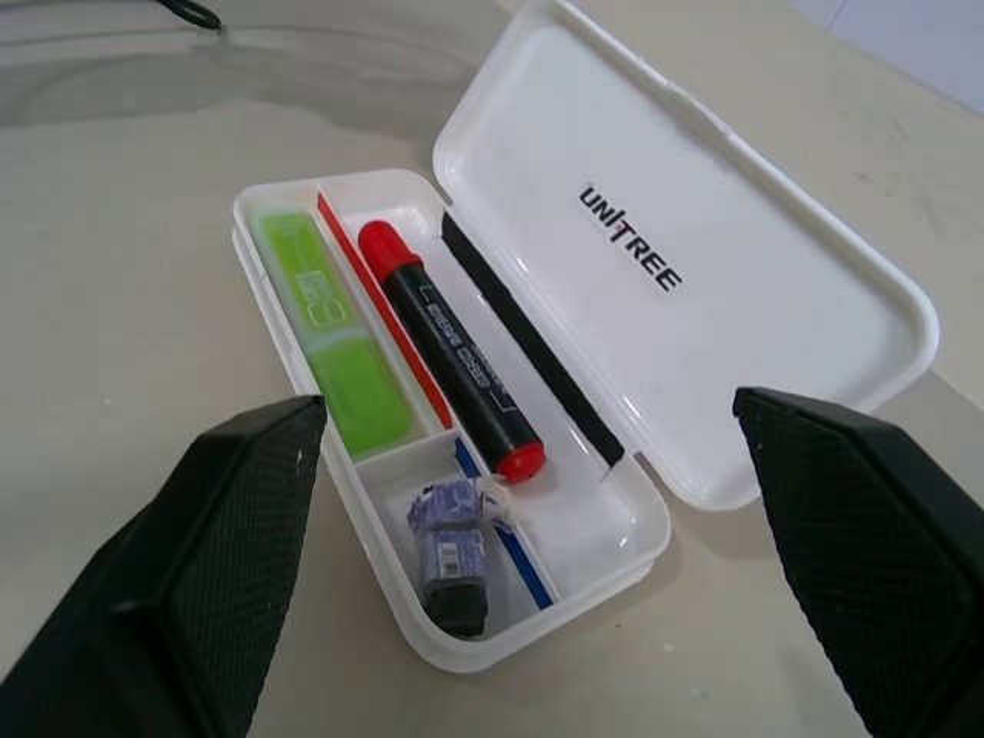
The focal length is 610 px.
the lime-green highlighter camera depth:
21.7 centimeters
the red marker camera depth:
21.8 centimeters
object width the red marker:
1.8 centimeters
